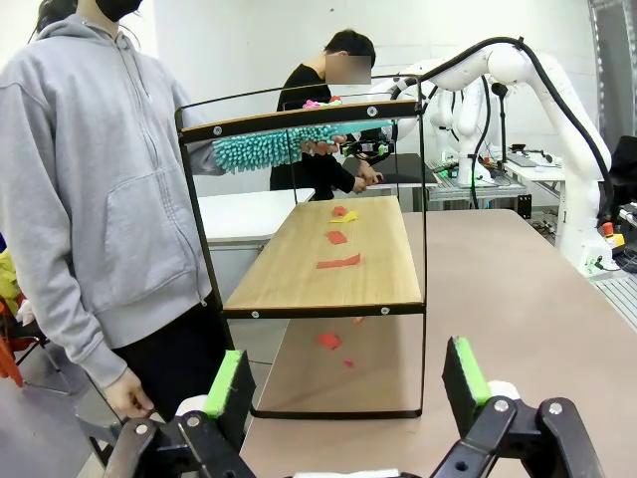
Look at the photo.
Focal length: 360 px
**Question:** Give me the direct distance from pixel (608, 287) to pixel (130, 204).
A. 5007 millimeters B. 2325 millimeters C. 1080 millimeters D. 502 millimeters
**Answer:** C

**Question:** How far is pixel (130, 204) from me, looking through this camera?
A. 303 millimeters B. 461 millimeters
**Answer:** B

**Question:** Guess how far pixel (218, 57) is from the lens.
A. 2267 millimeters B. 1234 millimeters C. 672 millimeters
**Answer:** A

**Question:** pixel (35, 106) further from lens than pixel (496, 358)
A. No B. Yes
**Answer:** A

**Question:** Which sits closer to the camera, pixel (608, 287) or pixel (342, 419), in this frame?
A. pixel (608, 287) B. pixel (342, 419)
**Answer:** B

